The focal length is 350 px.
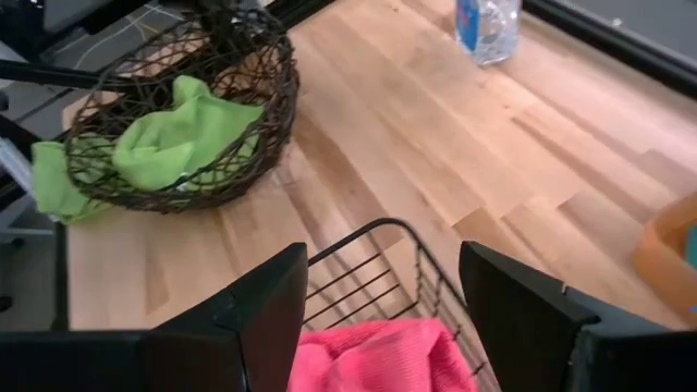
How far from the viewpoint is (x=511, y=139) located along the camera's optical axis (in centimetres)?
39.5

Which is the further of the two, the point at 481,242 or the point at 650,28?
the point at 650,28

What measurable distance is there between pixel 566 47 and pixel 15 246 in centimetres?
252.4

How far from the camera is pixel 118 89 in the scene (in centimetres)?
56.0

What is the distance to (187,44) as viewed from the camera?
0.631 m

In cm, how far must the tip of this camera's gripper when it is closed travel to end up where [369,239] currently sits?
27.7

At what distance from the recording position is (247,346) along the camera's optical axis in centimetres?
6.1

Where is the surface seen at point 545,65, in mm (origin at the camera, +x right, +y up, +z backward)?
(230, 160, -431)

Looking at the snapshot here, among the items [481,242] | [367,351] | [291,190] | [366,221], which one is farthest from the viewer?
[291,190]

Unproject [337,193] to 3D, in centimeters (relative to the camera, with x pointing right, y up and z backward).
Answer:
(-2.4, 0.4, -42.5)

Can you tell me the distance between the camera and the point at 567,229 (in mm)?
332

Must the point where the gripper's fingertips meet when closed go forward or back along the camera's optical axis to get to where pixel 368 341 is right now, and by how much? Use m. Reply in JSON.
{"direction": "forward", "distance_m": 0.158}

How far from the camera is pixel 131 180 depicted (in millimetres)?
412

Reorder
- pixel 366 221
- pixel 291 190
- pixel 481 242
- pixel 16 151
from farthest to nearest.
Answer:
pixel 16 151 > pixel 291 190 > pixel 366 221 > pixel 481 242

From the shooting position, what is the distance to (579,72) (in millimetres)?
412

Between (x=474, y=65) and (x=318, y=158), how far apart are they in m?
0.238

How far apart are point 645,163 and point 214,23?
60.3cm

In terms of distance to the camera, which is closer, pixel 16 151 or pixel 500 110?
pixel 500 110

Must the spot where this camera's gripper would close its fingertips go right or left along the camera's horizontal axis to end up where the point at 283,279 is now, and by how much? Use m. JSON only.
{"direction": "left", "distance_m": 0.027}

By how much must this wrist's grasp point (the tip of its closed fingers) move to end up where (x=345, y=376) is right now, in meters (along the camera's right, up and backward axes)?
(-0.018, -0.106, -0.135)

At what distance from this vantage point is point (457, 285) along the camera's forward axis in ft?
1.095

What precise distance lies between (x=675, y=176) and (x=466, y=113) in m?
0.210

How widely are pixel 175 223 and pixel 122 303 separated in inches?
4.47

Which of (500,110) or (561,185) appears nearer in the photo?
(561,185)

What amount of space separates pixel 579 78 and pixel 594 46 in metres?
0.055

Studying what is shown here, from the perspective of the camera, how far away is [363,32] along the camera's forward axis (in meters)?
0.565

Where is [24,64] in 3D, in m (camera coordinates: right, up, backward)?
(-0.474, 0.188, -0.501)
